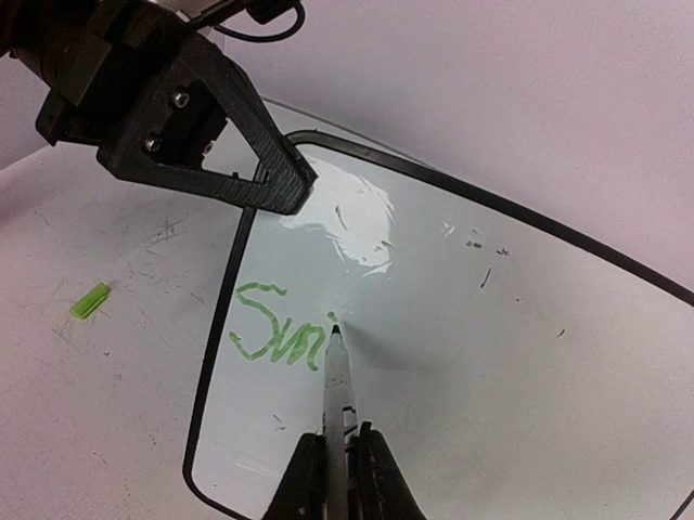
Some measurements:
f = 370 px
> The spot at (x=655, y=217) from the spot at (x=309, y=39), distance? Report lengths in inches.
26.6
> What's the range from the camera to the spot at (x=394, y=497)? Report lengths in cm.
6.3
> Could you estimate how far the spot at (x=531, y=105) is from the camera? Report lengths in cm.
47.7
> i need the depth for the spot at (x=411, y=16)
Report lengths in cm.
49.7
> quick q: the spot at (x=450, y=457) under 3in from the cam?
No
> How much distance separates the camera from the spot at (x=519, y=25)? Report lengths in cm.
41.7
